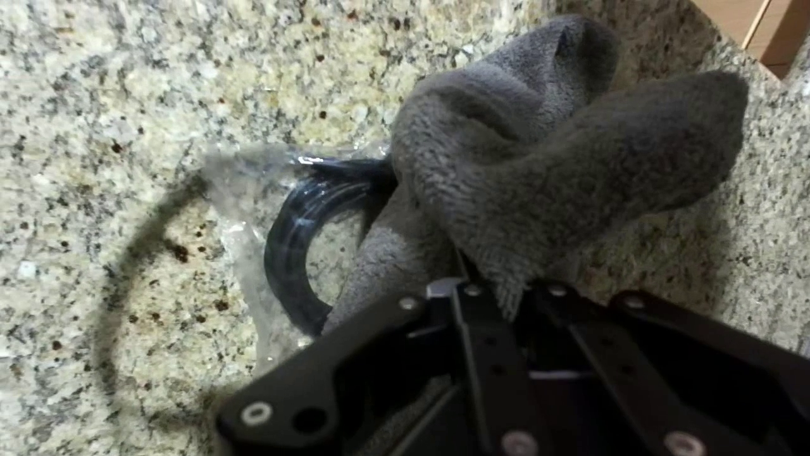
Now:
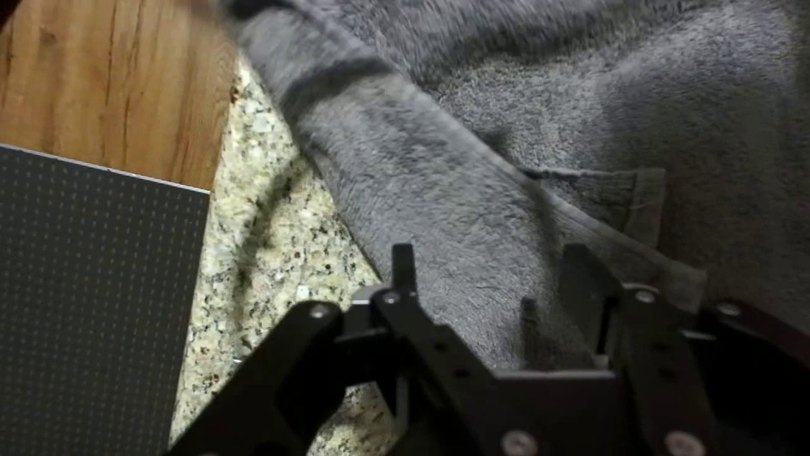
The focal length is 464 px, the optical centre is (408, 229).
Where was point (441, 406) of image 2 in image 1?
on the gripper
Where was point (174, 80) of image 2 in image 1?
out of view
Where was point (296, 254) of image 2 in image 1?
[23, 225]
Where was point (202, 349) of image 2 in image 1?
out of view
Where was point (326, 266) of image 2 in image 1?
[63, 243]
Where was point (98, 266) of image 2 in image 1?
out of view
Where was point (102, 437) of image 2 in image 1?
out of view
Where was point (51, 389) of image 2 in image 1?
out of view
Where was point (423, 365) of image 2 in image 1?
on the gripper
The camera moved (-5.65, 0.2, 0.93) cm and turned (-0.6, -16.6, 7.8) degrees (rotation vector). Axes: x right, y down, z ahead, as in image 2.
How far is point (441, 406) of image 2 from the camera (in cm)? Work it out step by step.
In image 1: it moves with the camera, so can't triangulate
Depth ≈ 8.2 cm
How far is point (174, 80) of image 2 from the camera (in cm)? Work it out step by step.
In image 1: out of view, so can't triangulate
Depth ≈ 107.7 cm
